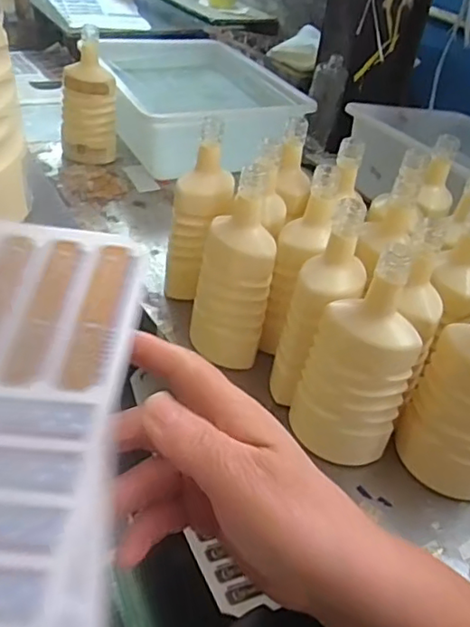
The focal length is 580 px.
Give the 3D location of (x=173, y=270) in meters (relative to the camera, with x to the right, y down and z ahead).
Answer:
(-0.087, -0.063, 0.813)

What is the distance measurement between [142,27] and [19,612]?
5.514 feet

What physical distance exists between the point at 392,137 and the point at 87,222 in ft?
1.87

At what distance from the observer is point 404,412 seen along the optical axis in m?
0.65

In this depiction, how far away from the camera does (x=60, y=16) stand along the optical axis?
1561mm

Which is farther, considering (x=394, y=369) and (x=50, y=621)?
(x=394, y=369)

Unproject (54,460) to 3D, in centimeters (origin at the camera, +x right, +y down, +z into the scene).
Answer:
(-7.9, 6.4, 25.9)

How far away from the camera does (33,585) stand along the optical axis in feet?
0.76

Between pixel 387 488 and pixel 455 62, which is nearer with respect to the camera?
pixel 387 488

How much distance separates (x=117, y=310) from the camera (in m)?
0.30

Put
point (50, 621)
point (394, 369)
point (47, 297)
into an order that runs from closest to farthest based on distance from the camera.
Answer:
point (50, 621), point (47, 297), point (394, 369)

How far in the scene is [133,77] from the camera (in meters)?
1.45

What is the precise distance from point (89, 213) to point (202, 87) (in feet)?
1.89

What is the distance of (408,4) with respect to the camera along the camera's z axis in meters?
0.95

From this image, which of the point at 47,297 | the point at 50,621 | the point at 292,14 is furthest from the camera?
the point at 292,14

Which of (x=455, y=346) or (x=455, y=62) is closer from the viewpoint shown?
(x=455, y=346)

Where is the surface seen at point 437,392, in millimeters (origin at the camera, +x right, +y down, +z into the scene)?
(205, 79, 592)

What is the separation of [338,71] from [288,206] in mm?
546

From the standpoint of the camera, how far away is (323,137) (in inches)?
50.99

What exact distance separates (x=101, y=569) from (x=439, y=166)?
71.9 cm

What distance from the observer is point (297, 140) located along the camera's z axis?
0.78m

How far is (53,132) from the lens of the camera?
124.8 centimetres

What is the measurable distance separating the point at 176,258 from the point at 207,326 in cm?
13.4
